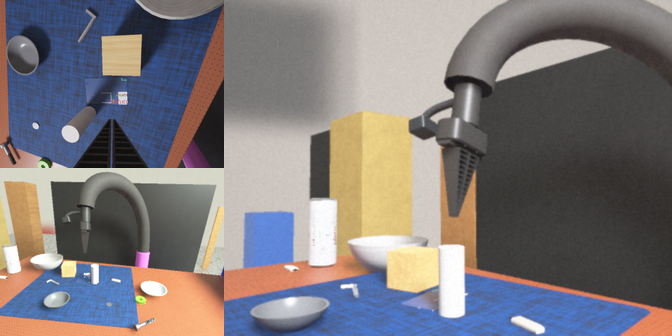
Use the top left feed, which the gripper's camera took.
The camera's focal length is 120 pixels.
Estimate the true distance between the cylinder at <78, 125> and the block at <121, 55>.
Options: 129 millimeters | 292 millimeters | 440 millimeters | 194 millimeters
129 millimeters

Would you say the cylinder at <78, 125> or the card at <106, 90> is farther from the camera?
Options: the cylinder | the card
the card

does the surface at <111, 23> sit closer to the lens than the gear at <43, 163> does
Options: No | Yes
Yes

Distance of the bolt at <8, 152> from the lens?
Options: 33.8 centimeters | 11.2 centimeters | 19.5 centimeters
33.8 centimeters

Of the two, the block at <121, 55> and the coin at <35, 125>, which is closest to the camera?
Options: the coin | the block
the block

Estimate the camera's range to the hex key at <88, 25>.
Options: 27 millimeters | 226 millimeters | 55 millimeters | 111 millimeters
226 millimeters

